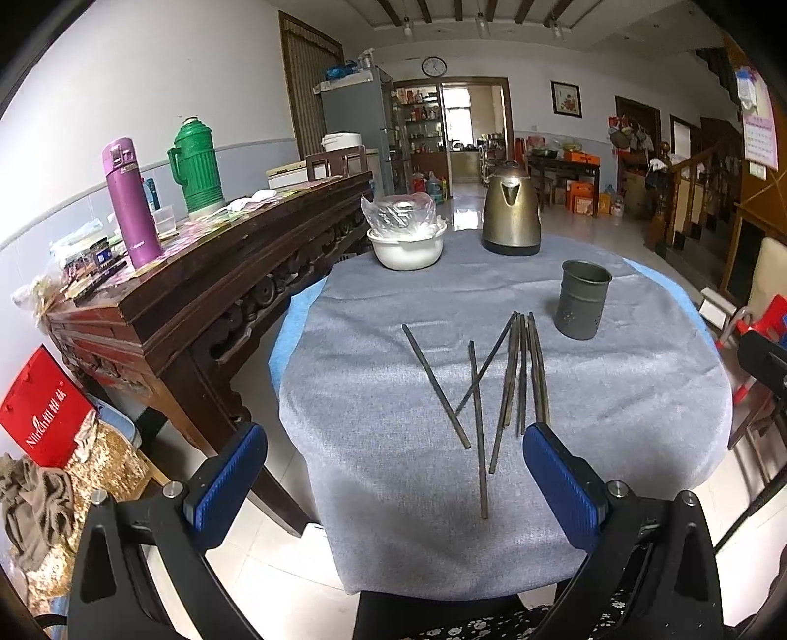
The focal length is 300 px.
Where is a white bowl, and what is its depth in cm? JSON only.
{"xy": [406, 246], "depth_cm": 61.7}
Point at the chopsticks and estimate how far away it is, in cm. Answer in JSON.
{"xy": [511, 389], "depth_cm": 34.8}
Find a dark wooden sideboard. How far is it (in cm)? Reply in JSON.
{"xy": [236, 256], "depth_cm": 44.5}
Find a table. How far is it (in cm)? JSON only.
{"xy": [290, 320], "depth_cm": 53.6}
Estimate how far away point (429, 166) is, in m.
4.068
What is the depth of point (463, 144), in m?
4.107
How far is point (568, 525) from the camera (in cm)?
6.5
